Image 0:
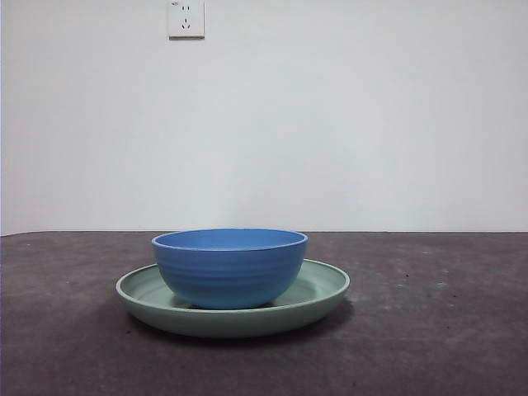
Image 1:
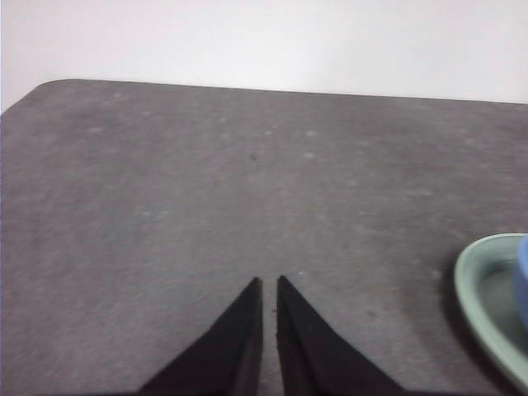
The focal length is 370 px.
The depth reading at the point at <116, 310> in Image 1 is 269 millimetres.
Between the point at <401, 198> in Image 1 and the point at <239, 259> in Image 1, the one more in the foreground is the point at <239, 259> in Image 1.
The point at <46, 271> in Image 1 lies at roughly 292 millimetres from the camera.
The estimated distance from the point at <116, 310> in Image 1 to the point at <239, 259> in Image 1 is 103 millimetres.
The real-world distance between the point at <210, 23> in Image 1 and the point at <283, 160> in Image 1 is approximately 315 millimetres.
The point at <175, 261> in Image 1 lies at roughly 314 millimetres from the camera.
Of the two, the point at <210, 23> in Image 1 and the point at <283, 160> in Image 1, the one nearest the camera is the point at <283, 160> in Image 1.
